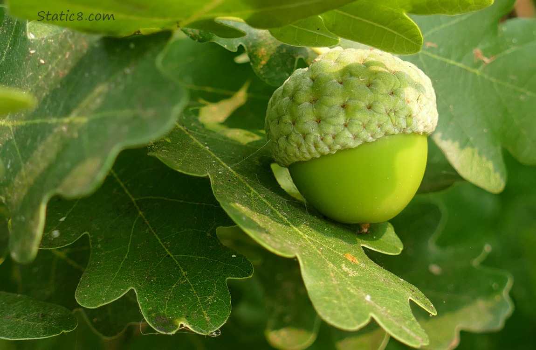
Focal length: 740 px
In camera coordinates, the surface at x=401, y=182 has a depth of 0.094 meters.
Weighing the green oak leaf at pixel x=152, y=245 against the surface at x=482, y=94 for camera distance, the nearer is the green oak leaf at pixel x=152, y=245.
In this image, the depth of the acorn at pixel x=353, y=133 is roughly 0.091 meters.
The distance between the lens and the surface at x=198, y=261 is 0.095 meters.
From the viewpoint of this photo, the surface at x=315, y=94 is 0.093 meters away.
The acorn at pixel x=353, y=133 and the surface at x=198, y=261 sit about 0.026 meters from each other.
